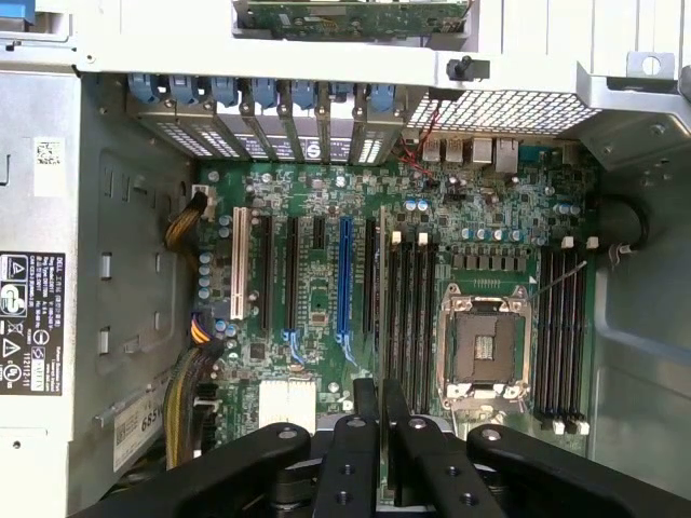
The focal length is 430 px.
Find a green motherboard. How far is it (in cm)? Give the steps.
Position in the image: (322, 324)
Opposite edges: (197, 288), (541, 299)
Span in pixels = √((541 − 197)² + (299 − 288)²) = 344 px
Actual span ≈ 27.6 cm
Depth = focal length × actual span / span in pixels = 430 × 27.6 / 344 = 34.5 cm
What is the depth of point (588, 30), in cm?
36.8
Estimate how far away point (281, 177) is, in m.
0.338
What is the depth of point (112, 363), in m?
0.224
